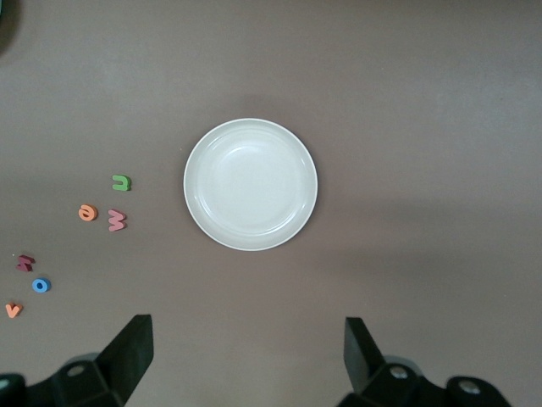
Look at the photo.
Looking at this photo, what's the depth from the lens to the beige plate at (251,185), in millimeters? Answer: 506 millimeters
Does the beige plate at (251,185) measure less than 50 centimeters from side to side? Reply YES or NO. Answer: YES
